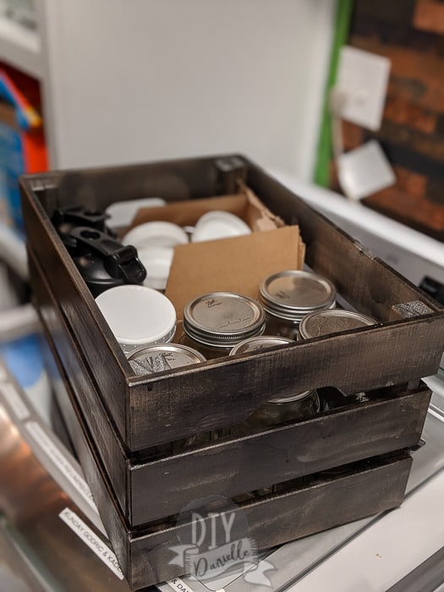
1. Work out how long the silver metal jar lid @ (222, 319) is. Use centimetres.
9.1 cm
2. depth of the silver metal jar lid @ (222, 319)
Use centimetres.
114.5 cm
